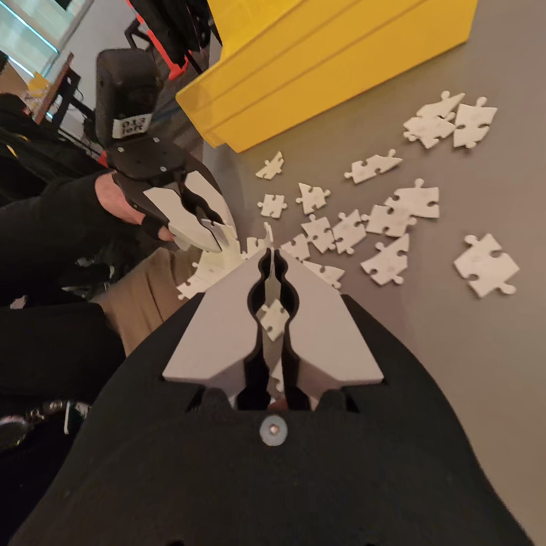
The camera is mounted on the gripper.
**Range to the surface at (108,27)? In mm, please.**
I'd estimate 3264 mm.

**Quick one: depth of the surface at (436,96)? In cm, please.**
20.5 cm, roughly.

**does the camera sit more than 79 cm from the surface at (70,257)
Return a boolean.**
False

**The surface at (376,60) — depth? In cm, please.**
That's 22.0 cm.

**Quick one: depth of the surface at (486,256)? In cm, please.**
The camera is 14.8 cm from the surface at (486,256).

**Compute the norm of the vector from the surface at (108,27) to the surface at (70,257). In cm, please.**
The distance is about 497.3 cm.

